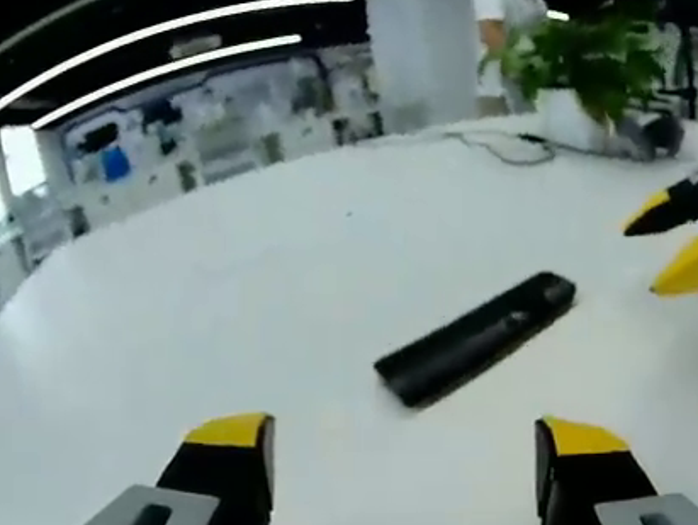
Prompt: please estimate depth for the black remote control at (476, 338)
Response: About 8.1 inches from the camera.

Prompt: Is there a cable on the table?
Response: Yes, near the far edge

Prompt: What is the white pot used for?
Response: Holding a plant

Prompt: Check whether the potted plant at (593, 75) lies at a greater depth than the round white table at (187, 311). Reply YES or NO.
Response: YES

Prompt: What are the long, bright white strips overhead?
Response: Ceiling lights

